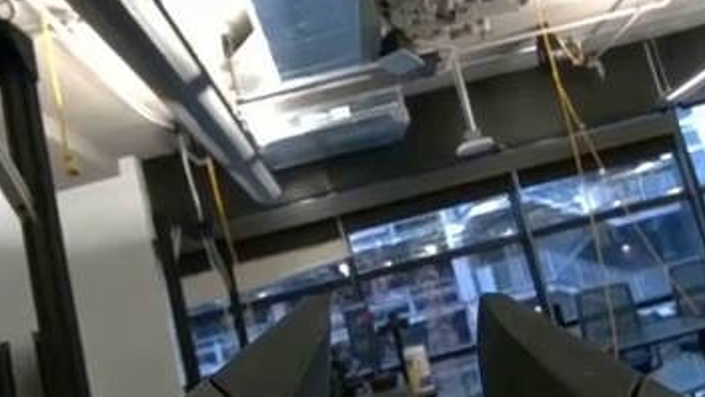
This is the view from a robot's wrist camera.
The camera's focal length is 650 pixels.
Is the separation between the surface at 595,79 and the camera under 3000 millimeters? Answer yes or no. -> no
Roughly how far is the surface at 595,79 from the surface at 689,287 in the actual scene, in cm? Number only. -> 181.4
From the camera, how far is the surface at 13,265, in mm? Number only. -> 3926
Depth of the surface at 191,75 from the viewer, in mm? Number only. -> 2368
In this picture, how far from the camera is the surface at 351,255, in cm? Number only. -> 534.2
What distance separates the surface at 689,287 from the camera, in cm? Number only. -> 487.7
